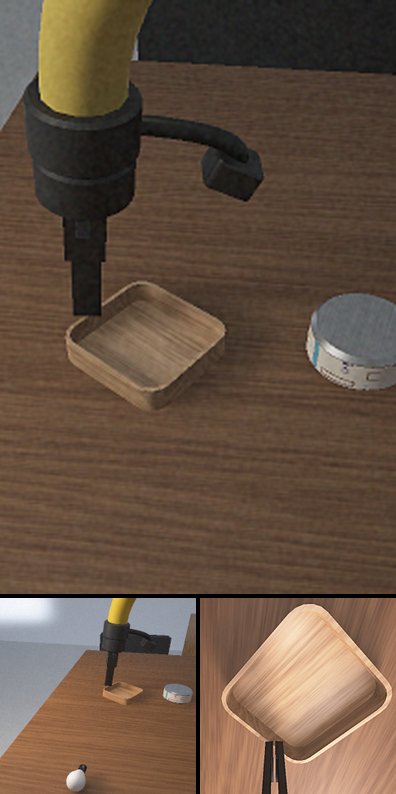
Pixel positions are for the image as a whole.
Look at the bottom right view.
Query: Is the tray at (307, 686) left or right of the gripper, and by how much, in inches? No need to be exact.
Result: Right 1 inch.
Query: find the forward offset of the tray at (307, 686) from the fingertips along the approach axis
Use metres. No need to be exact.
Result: 0.02 metres.
